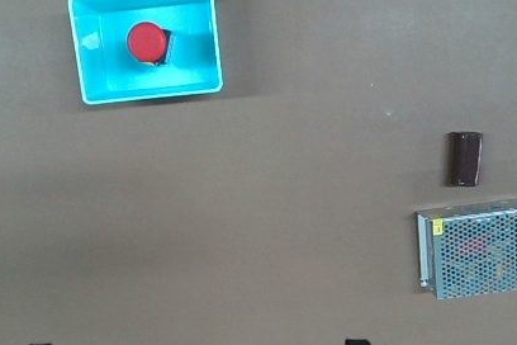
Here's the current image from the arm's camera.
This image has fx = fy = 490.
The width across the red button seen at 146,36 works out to 4 centimeters.
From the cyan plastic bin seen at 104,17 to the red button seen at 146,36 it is 10 centimeters.
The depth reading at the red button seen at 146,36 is 48 centimeters.
